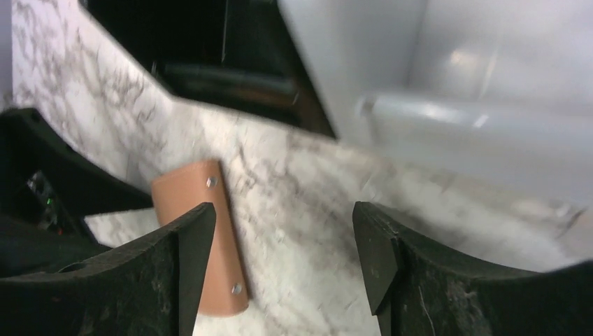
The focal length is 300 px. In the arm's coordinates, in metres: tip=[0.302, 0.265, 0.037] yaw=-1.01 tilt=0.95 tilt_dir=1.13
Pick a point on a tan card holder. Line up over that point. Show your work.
Tan card holder: at (188, 187)
Spot straight below the gripper: (314, 198)
Offset right in the image ≈ -0.087 m
Offset up in the image ≈ 0.000 m
Image right, in the arm's axes = (cos(yaw), sin(yaw)) = (cos(-1.01), sin(-1.01)) = (0.532, -0.847)
Image up, in the arm's axes = (-sin(yaw), cos(yaw)) = (0.847, 0.532)
Move = offset right × image right + offset up × image up = -0.087 × (0.532, -0.847) + 0.000 × (0.847, 0.532) = (-0.046, 0.074) m
Goal = tip + move = (0.302, 0.265) + (-0.046, 0.074) = (0.256, 0.339) m
Length of the move = √((-0.046)² + 0.074²) = 0.087 m
Lined up before the move (within 0.02 m)? 0.087 ≥ 0.02, so no
